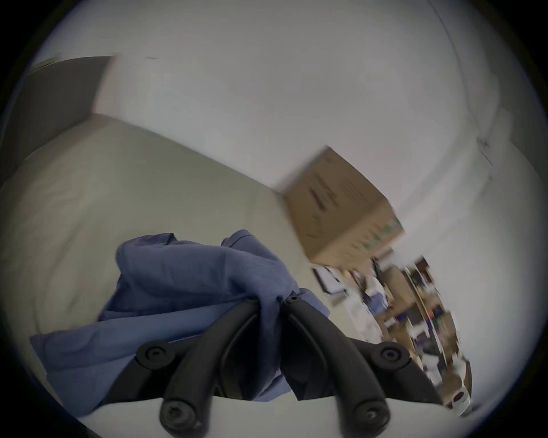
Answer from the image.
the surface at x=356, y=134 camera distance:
0.94 metres
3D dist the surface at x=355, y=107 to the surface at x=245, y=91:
0.68 metres
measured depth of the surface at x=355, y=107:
0.80 metres
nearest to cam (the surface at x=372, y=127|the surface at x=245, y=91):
the surface at x=245, y=91
